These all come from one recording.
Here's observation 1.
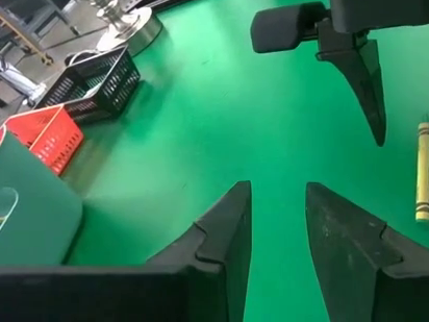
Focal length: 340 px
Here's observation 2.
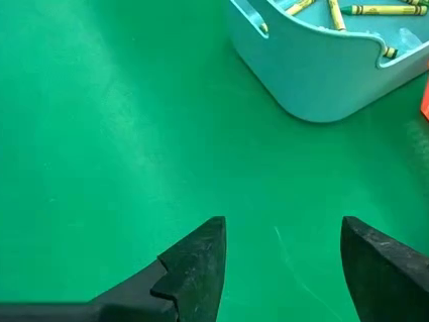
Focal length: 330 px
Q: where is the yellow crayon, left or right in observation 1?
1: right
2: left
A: 1
